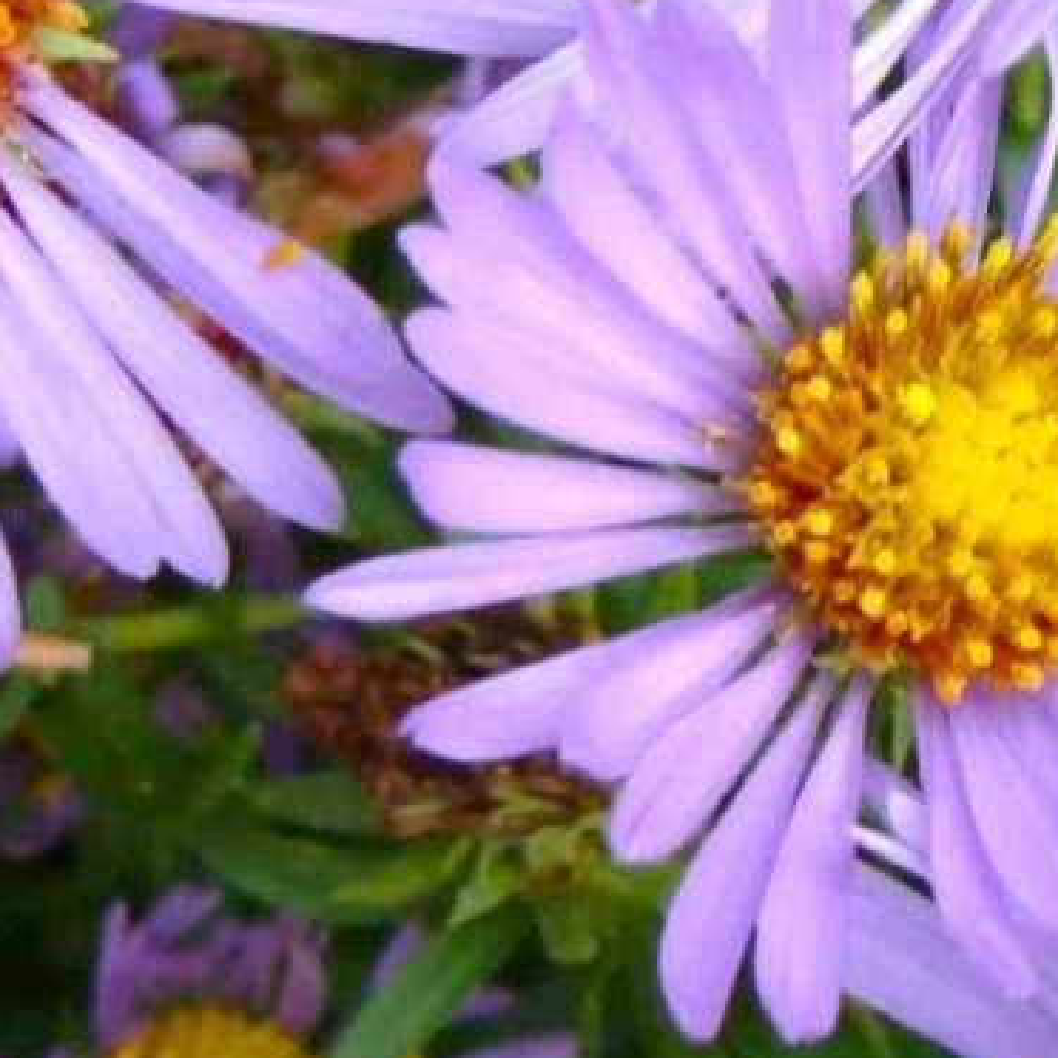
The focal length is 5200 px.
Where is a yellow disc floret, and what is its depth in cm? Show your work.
Location: (971, 467)
Edge pixels: (948, 701), (994, 246)
Size in pixels = √((994 - 948)² + (701 - 246)²) = 457 px
Actual size ≈ 1.2 cm
Distance from the camera = focal length · actual size / size in pixels = 5200 · 1.2 / 457 = 13.7 cm
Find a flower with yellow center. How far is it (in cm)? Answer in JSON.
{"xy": [945, 470], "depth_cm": 13.2}
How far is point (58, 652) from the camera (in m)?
0.14
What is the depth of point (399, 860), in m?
0.14
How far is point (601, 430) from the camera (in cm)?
12.9
